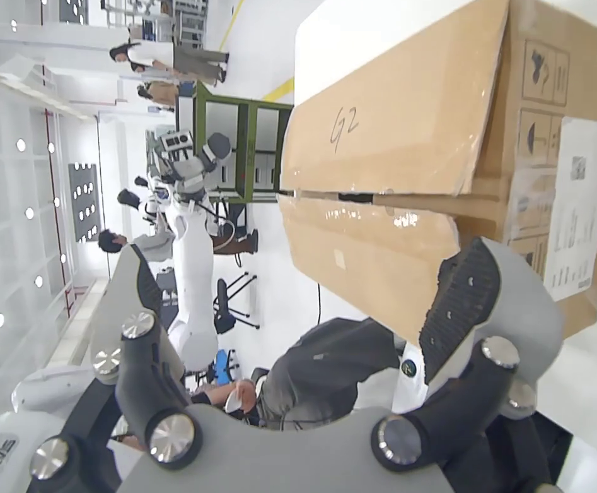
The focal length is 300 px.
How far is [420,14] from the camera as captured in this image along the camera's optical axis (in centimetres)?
38.5

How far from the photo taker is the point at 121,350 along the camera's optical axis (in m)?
0.08

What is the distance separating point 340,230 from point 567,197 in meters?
0.19

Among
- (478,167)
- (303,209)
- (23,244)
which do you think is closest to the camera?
(478,167)

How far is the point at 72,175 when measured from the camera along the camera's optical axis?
558.8cm

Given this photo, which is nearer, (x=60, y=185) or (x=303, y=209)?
(x=303, y=209)

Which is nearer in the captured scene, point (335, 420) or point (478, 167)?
point (478, 167)

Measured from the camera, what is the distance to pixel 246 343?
3.92 meters

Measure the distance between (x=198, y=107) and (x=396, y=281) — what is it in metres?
1.91

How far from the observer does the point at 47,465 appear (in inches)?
2.40

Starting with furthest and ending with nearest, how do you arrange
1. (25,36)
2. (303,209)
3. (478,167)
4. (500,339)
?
(25,36), (303,209), (478,167), (500,339)

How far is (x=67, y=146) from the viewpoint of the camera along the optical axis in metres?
5.50

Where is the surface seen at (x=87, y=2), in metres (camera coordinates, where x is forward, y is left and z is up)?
(4.797, 3.757, 4.297)

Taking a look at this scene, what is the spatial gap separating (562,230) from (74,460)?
0.27 m

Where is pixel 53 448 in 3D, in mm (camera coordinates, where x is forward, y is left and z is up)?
(64, 55, -45)

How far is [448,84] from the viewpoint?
0.564 feet

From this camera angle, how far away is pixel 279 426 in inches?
42.61

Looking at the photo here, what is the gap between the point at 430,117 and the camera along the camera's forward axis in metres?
0.18

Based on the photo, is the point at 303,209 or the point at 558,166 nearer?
the point at 558,166

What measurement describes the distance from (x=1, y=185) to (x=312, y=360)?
5.80m

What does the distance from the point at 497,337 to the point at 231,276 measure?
4.28 meters

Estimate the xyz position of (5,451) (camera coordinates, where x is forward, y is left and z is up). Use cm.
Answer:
(33.4, 35.0, -24.6)

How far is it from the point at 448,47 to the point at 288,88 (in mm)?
2557
